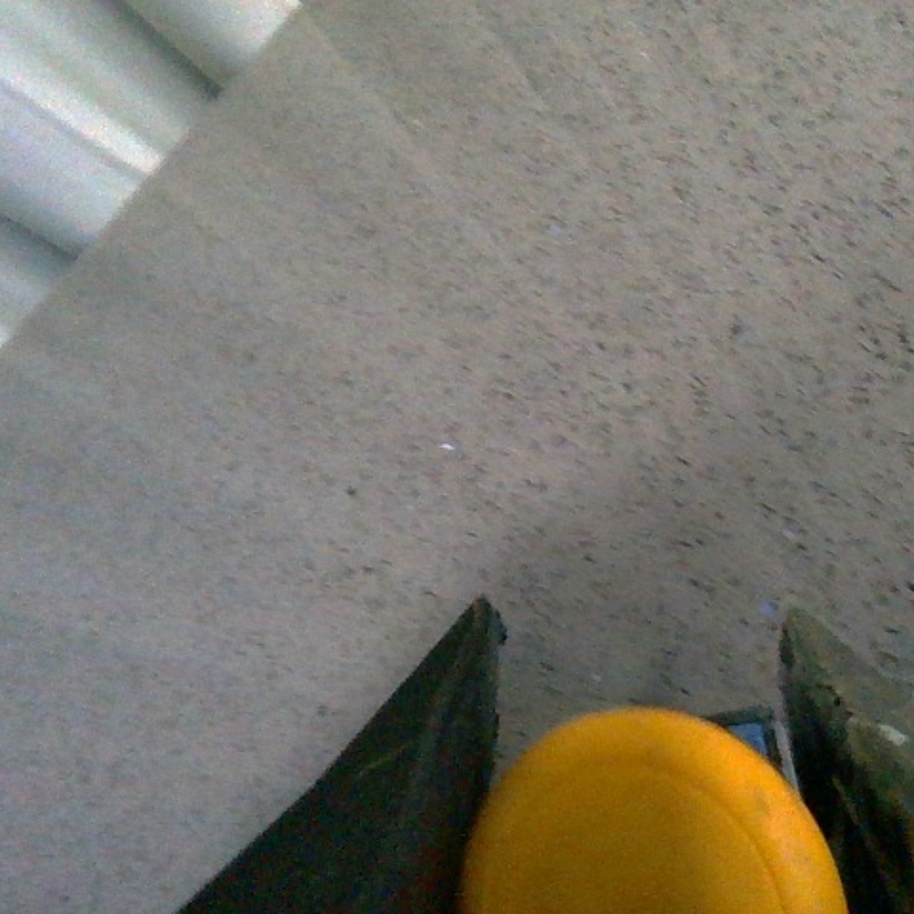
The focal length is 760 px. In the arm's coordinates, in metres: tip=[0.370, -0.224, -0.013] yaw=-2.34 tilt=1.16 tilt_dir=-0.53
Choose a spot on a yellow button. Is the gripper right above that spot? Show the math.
Yellow button: at (652, 815)
Spot straight below the gripper: (747, 721)
Gap right in the image ~ 0.011 m (as if seen from straight overhead; perspective puts the point's pixel left of the landing spot)
Gap up in the image ~ -0.027 m
Image right, in the arm's axes = (cos(yaw), sin(yaw)) = (cos(-2.34), sin(-2.34)) = (-0.696, -0.718)
Image up, in the arm's axes = (-sin(yaw), cos(yaw)) = (0.718, -0.696)
Move = gap right * image right + gap up * image up = 0.011 * (-0.696, -0.718) + (-0.027) * (0.718, -0.696) = (-0.027, 0.011) m
New position = tip + move = (0.370, -0.224) + (-0.027, 0.011) = (0.343, -0.213) m
Length of the move = sqrt((-0.027)**2 + 0.011**2) = 0.029 m
Lined up (within 0.02 m)? 0.029 >= 0.02, so no
